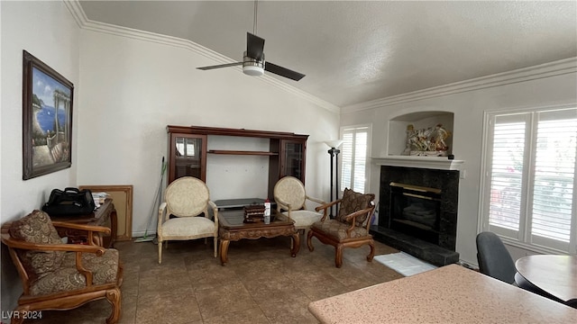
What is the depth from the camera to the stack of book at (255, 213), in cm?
364.1
